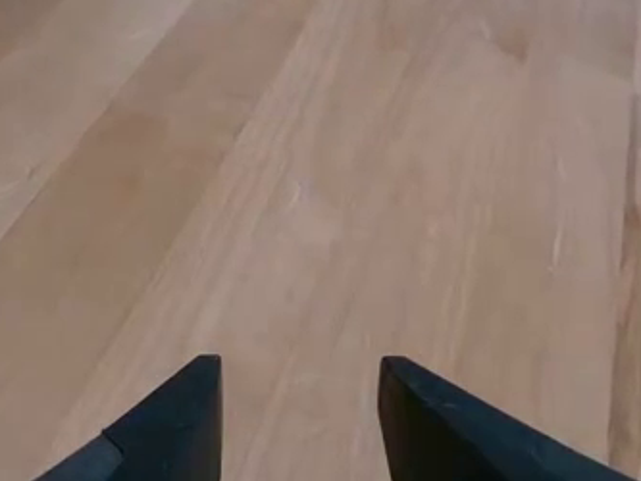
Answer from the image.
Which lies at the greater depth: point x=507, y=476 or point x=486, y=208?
point x=486, y=208
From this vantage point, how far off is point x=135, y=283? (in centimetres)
17.9
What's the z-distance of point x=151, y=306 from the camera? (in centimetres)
17.6
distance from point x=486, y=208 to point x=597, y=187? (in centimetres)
5.0
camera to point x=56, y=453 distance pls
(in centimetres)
14.5
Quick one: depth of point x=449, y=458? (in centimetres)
7.7
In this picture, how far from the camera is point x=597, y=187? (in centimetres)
24.8
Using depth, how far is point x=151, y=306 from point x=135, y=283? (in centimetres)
0.9
